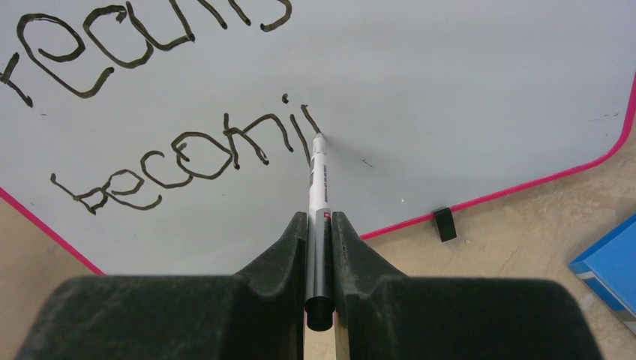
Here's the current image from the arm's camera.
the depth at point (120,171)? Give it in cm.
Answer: 21.2 cm.
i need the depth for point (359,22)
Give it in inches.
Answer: 6.4 in.
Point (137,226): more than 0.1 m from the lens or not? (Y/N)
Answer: Y.
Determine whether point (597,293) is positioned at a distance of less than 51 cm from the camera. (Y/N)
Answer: Y.
